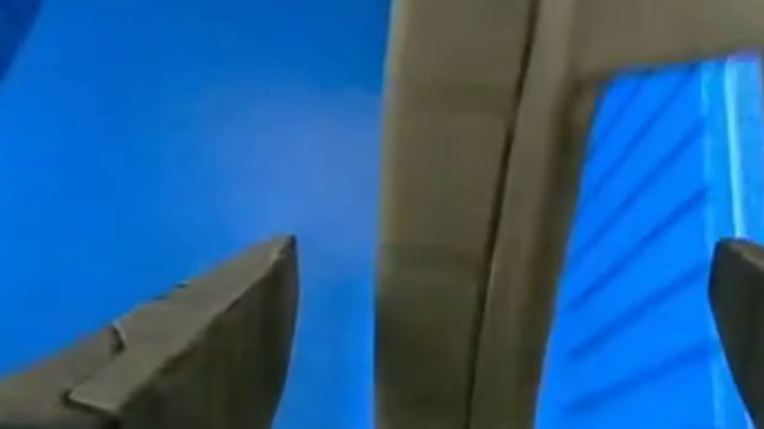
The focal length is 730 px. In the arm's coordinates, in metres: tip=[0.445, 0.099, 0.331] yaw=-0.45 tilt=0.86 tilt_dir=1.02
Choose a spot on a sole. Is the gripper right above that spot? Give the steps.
Sole: pixel (474, 188)
Where the gripper would land: (522, 275)
Error right in the picture ≈ -0.010 m
Error up in the picture ≈ 0.005 m
Picture right, in the arm's axes = (cos(yaw), sin(yaw)) = (cos(-0.45), sin(-0.45)) = (0.900, -0.435)
Picture up, in the arm's axes = (-sin(yaw), cos(yaw)) = (0.435, 0.900)
Move = error right × picture right + error up × picture up = -0.010 × (0.900, -0.435) + 0.005 × (0.435, 0.900) = (-0.007, 0.009) m
Goal = tip + move = (0.445, 0.099) + (-0.007, 0.009) = (0.438, 0.108) m
Distance to move = √((-0.007)² + 0.009²) = 0.011 m
Lined up (within 0.02 m)? 0.011 < 0.02, so yes
